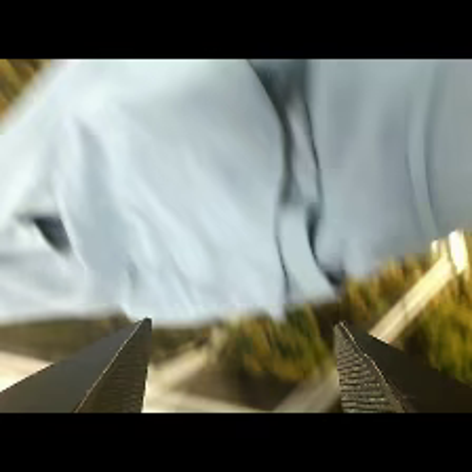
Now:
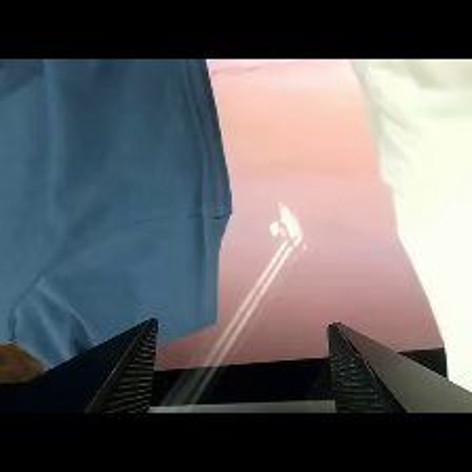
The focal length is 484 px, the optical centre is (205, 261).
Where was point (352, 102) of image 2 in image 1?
out of view
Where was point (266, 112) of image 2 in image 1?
out of view
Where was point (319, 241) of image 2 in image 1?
out of view
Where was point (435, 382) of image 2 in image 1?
on the gripper
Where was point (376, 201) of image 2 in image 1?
out of view
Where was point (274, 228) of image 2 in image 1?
out of view
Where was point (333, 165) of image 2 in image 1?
out of view
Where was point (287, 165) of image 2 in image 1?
out of view
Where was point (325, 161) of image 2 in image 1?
out of view
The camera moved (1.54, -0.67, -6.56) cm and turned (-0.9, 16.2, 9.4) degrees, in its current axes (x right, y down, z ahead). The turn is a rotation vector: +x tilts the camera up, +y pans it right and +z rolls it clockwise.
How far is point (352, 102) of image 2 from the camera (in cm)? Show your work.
Match in image 1: out of view, so can't triangulate
Depth ~ 22.5 cm
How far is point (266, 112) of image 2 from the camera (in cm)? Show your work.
Match in image 1: out of view, so can't triangulate
Depth ~ 24.0 cm
